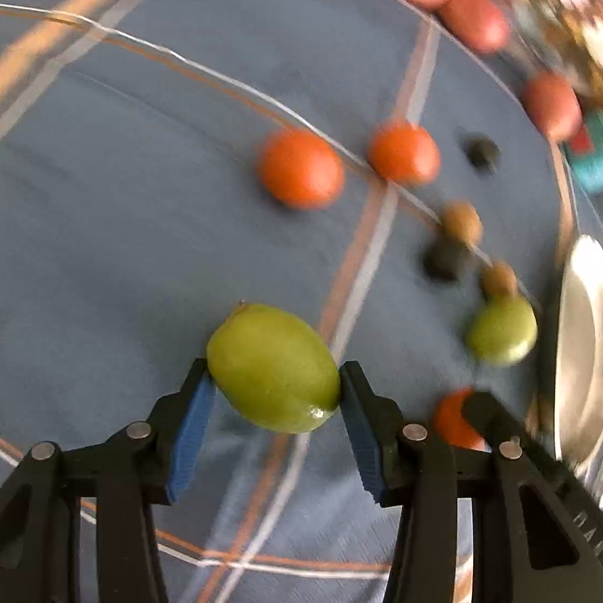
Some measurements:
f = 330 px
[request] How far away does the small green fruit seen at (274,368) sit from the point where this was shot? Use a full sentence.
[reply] The depth of the small green fruit seen at (274,368) is 4 inches.
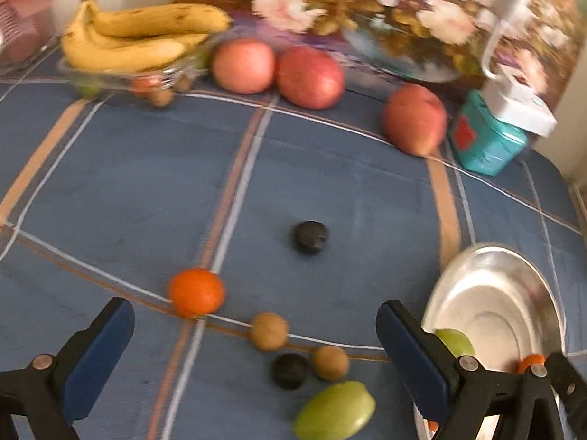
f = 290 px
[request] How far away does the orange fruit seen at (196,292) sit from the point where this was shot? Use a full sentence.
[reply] The depth of the orange fruit seen at (196,292) is 7 inches.
